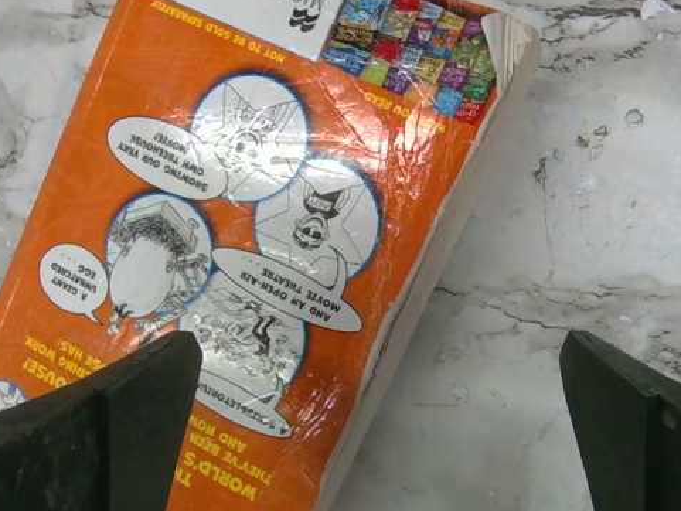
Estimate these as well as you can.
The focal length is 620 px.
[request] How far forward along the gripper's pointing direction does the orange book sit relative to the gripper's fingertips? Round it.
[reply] 0.07 meters
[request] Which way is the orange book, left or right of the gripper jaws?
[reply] left
